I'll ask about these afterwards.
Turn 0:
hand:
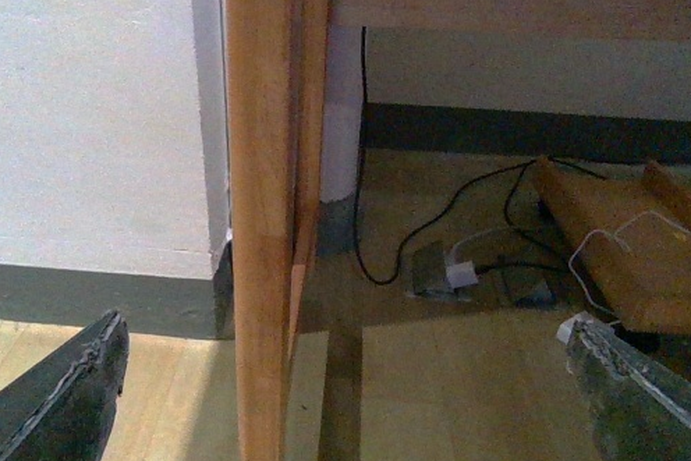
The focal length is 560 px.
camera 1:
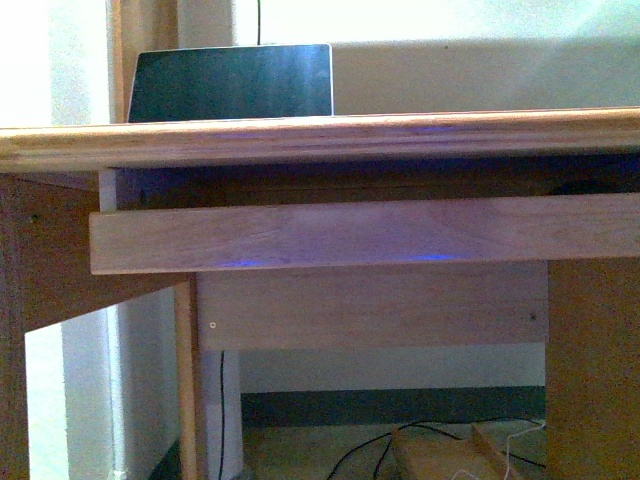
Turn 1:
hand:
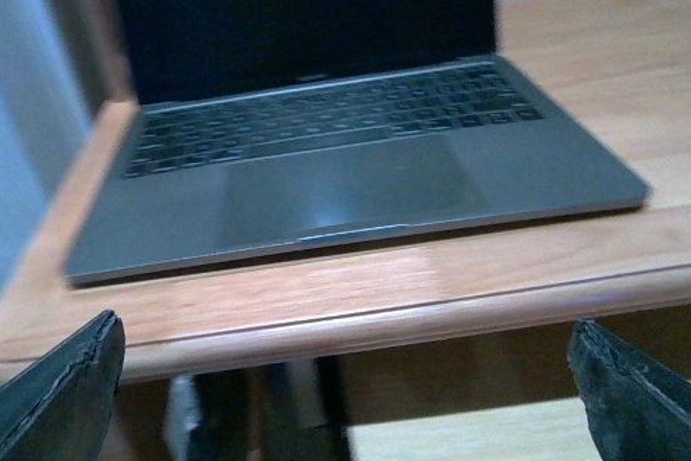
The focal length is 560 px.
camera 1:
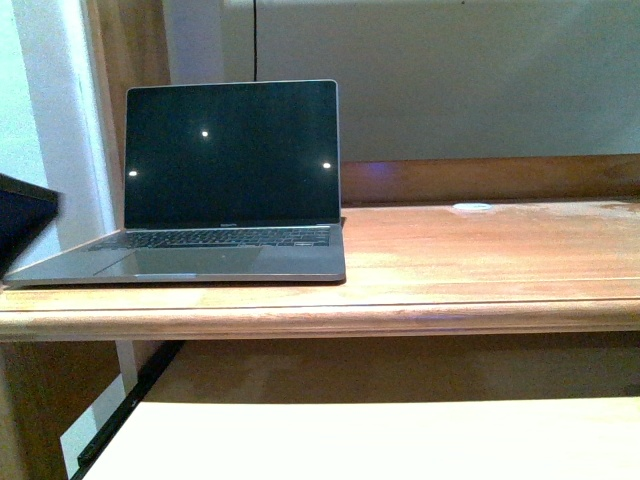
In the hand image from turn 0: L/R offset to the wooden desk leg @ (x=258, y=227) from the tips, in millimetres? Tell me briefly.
Around 33mm to the left.
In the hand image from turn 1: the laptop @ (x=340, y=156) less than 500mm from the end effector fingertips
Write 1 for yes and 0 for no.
1
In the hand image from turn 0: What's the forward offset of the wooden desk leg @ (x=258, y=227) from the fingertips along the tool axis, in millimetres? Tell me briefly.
Approximately 228mm.
